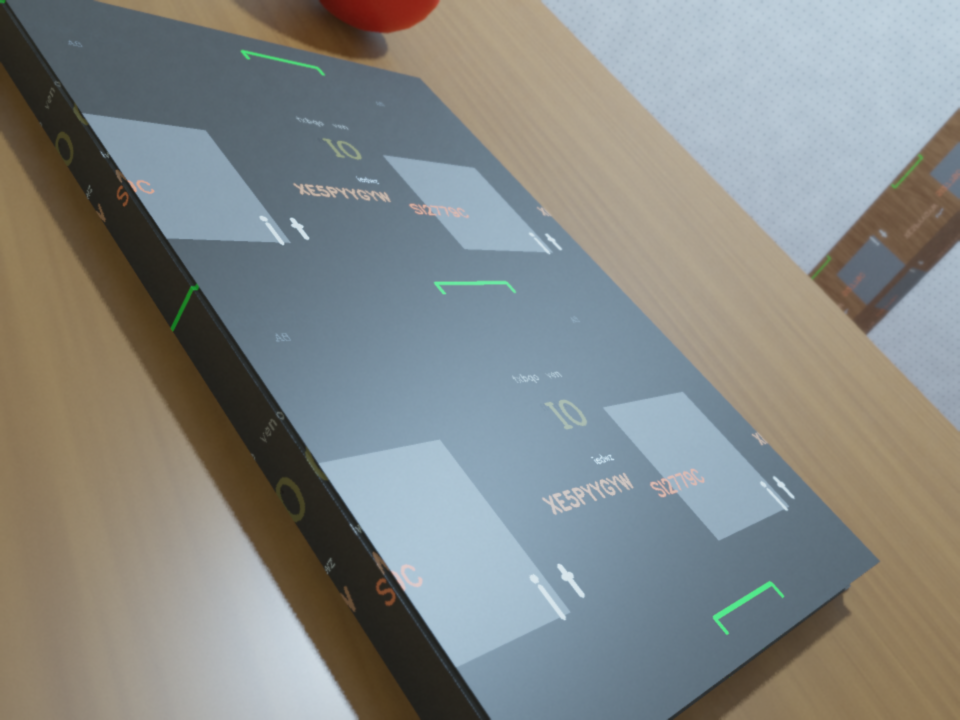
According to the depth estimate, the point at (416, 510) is 7 in from the camera.
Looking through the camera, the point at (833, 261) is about 62 in away.
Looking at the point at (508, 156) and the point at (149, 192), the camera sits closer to the point at (149, 192).
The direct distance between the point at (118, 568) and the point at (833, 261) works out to 62 in.
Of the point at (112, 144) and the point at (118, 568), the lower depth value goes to the point at (118, 568).
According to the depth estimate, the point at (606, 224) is 16 in from the camera.
